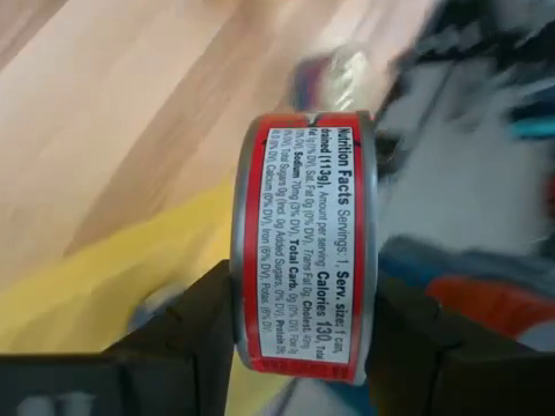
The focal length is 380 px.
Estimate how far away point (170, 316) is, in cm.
7.0
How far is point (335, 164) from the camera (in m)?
0.090
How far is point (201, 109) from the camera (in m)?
0.310
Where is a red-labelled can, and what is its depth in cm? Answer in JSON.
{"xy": [306, 242], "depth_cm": 8.6}
